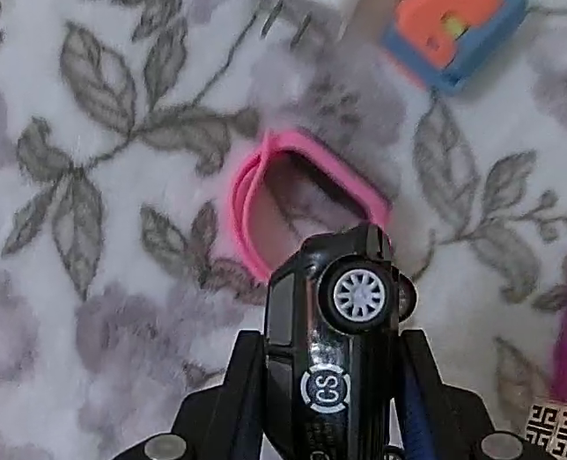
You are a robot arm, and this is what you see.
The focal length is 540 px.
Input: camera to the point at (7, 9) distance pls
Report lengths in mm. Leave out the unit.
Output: 205
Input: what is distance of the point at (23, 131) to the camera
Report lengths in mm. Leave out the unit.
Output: 195
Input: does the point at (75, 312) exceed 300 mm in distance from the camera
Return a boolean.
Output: false
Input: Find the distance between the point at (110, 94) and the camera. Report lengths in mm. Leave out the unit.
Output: 201
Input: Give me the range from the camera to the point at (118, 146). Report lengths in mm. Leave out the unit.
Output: 197
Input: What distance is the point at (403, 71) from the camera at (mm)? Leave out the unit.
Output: 213
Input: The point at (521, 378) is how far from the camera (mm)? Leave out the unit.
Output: 192
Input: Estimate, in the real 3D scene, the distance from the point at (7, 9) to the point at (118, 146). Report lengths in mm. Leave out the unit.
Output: 91
